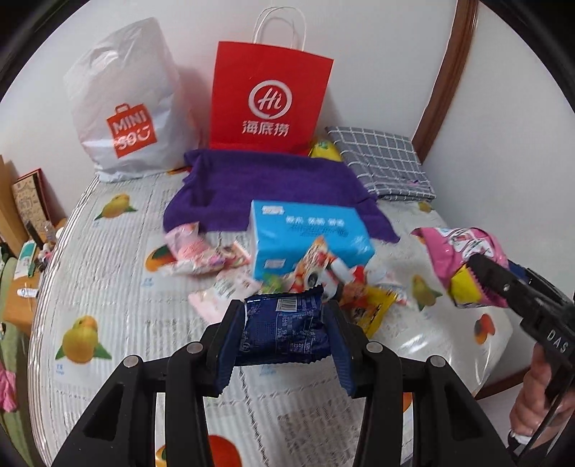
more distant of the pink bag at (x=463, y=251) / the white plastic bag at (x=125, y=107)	The white plastic bag.
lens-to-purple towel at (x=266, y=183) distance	16.2 in.
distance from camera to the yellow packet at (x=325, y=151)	19.3 in.
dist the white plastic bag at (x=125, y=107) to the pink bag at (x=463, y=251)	19.0 in.
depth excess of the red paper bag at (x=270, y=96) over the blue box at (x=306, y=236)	3.9 in.
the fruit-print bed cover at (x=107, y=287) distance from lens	8.2 in.
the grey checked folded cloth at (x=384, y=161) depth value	21.1 in.
